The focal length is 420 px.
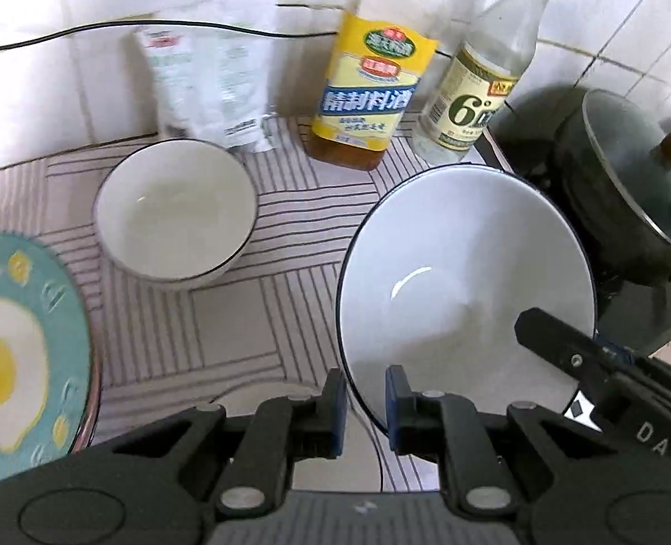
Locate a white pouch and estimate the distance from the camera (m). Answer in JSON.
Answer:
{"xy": [212, 74], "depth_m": 0.274}

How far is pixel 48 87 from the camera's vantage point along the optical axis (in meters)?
0.262

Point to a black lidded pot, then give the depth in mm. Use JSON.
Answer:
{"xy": [639, 197], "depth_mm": 359}

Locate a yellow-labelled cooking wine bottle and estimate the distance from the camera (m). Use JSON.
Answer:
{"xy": [375, 91], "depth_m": 0.298}

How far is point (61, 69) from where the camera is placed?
25.3 cm

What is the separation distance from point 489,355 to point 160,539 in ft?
0.508

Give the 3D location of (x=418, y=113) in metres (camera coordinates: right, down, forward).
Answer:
(0.092, -0.181, 0.443)

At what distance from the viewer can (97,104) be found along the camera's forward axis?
0.990 ft

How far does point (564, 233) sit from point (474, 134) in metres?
0.252

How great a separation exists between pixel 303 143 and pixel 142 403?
268 millimetres

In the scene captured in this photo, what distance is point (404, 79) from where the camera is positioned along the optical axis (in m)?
0.286

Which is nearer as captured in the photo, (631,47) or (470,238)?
(470,238)

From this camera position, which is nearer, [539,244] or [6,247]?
[539,244]

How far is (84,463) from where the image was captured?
0.063 metres

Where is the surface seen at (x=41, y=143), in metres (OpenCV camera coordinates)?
(-0.277, -0.122, 0.307)

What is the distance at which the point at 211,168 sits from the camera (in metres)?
0.298

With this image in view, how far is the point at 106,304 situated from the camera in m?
0.275

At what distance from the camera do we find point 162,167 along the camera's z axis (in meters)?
0.290

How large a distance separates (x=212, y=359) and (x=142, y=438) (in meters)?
0.209

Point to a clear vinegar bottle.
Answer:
(487,79)

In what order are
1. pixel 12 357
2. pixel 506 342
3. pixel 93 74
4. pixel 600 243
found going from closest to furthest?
1. pixel 506 342
2. pixel 12 357
3. pixel 93 74
4. pixel 600 243
